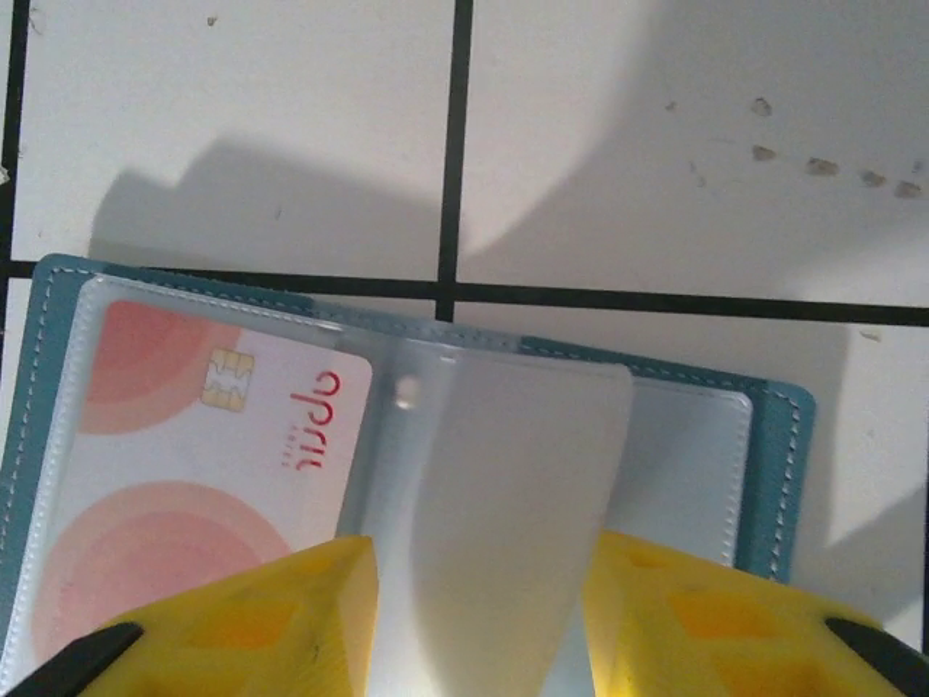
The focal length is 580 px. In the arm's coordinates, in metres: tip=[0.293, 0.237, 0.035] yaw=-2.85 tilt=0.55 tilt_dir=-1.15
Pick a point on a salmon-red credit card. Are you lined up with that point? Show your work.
Salmon-red credit card: pixel (187, 465)
Spot straight below the gripper: (483, 538)
Gap right in the image ≈ -0.057 m
Gap up in the image ≈ 0.015 m
Image right, in the arm's axes = (cos(yaw), sin(yaw)) = (cos(-2.85), sin(-2.85)) = (-0.958, -0.287)
Image up, in the arm's axes = (-sin(yaw), cos(yaw)) = (0.287, -0.958)
Move = gap right × image right + gap up × image up = -0.057 × (-0.958, -0.287) + 0.015 × (0.287, -0.958) = (0.059, 0.002) m
Target = tip + move = (0.293, 0.237) + (0.059, 0.002) = (0.352, 0.239) m
Length of the move = √(0.059² + 0.002²) = 0.059 m
Lined up (within 0.02 m)? 0.059 ≥ 0.02, so no
